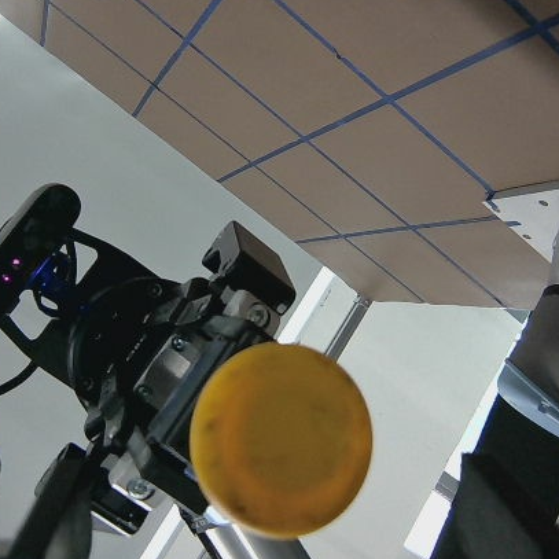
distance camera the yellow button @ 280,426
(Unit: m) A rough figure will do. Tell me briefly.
From the lens, the yellow button @ 280,426 is about 0.14 meters away.

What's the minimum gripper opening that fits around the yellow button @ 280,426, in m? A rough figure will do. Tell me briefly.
Width-wise, the yellow button @ 280,426 comes in at 0.04 meters.

